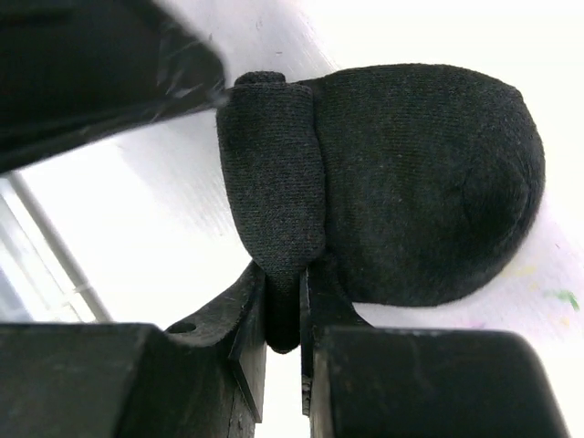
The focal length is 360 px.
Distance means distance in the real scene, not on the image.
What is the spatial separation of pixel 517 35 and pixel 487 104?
0.024m

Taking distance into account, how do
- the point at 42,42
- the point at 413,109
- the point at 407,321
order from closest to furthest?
the point at 42,42 < the point at 413,109 < the point at 407,321

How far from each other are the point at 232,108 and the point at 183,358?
0.300ft

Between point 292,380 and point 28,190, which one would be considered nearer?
point 292,380

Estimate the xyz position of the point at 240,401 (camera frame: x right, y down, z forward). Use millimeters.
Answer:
(-11, 36, 69)

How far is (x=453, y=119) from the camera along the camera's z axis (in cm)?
11.3

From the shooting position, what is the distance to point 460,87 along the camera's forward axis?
11.2 cm

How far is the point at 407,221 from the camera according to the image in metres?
0.123

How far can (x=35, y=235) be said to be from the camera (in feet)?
0.764

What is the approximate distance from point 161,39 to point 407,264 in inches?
3.95

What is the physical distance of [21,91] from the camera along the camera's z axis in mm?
63

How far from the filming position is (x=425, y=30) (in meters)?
0.120

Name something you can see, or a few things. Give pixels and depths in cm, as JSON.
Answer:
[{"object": "plain black sock", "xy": [410, 183], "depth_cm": 12.1}]

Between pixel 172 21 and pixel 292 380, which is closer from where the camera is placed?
pixel 172 21

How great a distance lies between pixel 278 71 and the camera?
0.472 ft

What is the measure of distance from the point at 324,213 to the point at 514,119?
6.7 centimetres

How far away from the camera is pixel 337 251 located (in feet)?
0.439

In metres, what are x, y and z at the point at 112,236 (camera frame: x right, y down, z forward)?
(-0.108, 0.011, 0.205)
